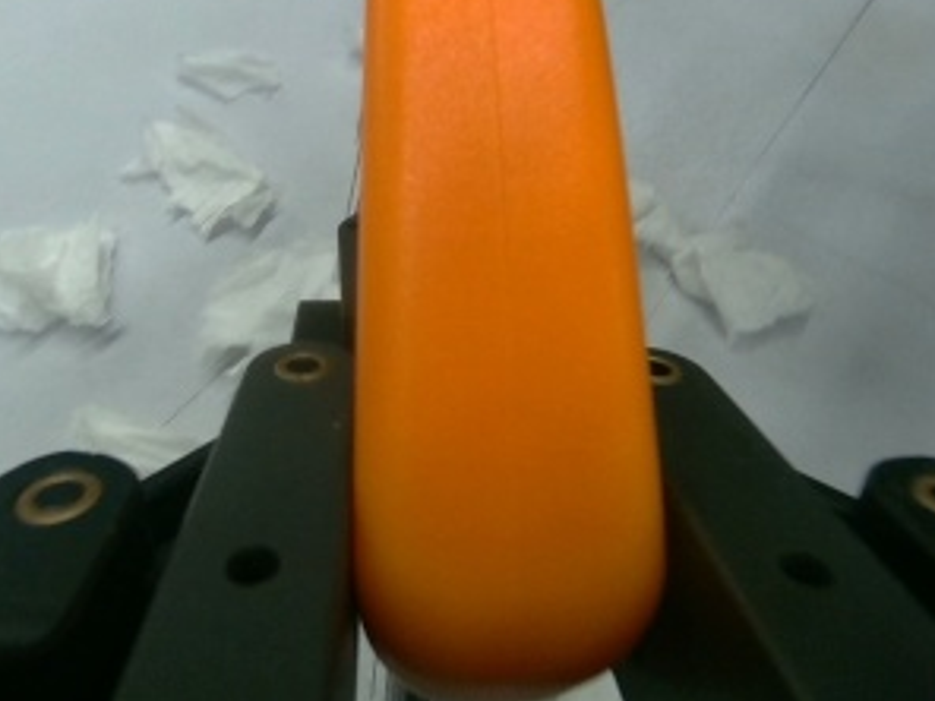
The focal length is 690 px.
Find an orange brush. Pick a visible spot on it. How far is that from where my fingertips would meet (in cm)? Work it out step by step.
Where the fingertips would meet: at (422, 302), depth ~ 10.8 cm
Orange brush: at (503, 317), depth ~ 6.7 cm
Forward = object depth - fingertip depth = 6.7 - 10.8 = -4.1 cm
Right of the fingertips ~ 0.6 cm
Down from the fingertips ~ 0.3 cm
Straight-line distance = sqrt(forward**2 + right**2 + down**2) = sqrt((-4.1)**2 + 0.6**2 + 0.3**2) = 4.2 cm
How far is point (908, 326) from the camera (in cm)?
22.5
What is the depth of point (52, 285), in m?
0.22
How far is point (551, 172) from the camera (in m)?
0.07
